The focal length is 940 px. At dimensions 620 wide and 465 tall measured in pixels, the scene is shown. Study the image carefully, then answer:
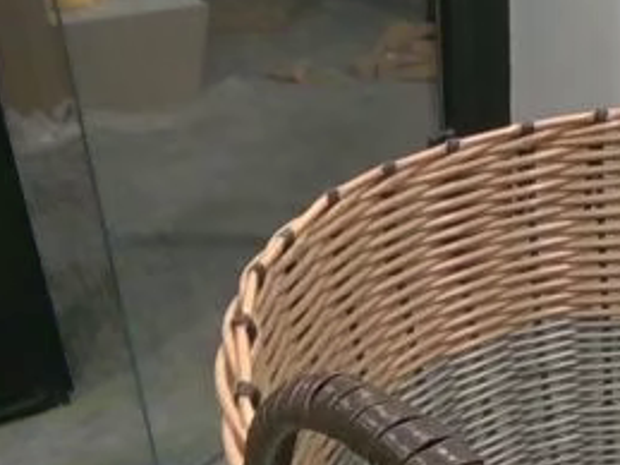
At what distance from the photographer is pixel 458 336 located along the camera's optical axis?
0.48m

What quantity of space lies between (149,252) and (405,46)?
685 millimetres

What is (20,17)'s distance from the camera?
1.71 meters

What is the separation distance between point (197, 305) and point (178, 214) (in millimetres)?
175

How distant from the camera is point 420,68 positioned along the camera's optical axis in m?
1.94

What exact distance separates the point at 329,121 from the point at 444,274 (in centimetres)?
134.8

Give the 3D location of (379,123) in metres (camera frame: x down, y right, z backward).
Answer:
(-0.220, 0.143, -1.901)

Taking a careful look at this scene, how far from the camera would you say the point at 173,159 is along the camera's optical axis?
155.3 cm

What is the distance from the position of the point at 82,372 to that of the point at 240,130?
73.6cm

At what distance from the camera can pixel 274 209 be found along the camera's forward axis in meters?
1.76

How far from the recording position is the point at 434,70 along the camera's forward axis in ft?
6.50

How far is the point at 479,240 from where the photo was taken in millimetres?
474

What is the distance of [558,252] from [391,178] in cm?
11.3

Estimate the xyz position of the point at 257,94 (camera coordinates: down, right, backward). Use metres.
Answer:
(-0.237, -0.085, -1.653)

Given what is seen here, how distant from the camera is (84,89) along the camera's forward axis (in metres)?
1.41

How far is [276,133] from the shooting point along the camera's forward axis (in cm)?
170.6

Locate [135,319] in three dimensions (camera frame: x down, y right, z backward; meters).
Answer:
(0.140, -0.274, -1.580)
